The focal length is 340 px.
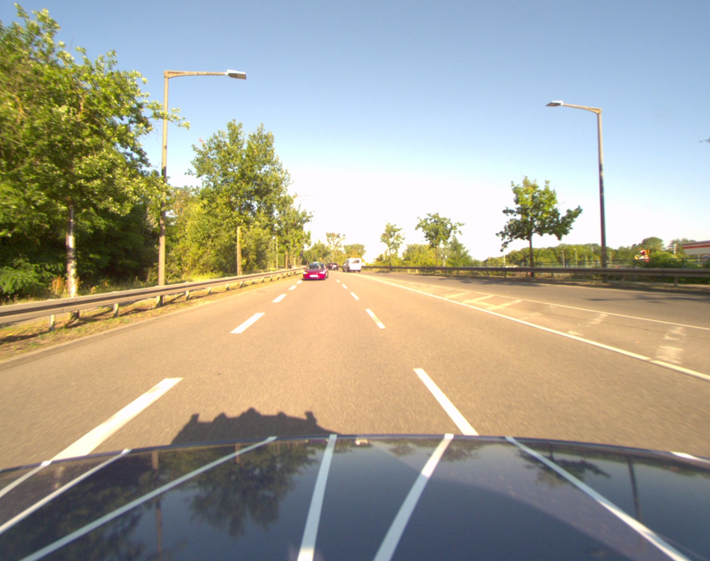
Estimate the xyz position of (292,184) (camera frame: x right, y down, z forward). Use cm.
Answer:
(-383, -576, 2001)

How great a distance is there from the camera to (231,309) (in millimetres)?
12599

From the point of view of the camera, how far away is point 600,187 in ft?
55.1

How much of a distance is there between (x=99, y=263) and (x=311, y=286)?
40.6ft

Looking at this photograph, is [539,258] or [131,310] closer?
[131,310]

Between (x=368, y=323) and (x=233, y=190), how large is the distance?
12226 mm

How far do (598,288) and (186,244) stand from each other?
28.7m

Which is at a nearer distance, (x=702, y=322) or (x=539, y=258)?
(x=702, y=322)

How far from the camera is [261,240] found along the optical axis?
1559 inches

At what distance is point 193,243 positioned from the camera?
29.8 meters

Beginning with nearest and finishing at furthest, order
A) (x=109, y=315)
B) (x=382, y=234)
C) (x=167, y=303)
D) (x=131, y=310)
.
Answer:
(x=109, y=315)
(x=131, y=310)
(x=167, y=303)
(x=382, y=234)

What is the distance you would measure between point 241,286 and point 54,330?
470 inches

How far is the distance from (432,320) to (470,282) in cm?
1518

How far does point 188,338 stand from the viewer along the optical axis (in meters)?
7.68

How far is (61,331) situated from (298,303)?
750 centimetres

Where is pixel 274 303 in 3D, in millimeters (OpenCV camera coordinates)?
(-3305, 926, 13655)

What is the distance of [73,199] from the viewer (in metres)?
7.93

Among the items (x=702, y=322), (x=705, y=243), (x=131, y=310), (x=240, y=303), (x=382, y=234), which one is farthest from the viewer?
(x=382, y=234)

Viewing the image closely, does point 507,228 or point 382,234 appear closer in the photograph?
point 507,228

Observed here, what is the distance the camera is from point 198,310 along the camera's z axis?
467 inches

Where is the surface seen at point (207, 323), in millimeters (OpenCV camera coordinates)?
(-4289, 1224, 9660)

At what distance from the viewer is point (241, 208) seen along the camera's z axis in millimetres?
19347

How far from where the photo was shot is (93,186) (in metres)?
7.74
